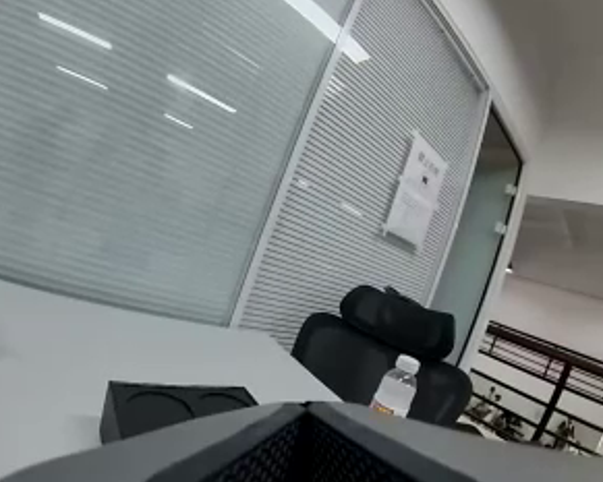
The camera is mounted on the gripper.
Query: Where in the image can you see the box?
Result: (x=173, y=408)
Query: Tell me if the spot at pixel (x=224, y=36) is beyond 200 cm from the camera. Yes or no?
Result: no
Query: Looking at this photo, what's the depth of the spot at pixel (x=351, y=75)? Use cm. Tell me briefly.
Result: That's 109.3 cm.
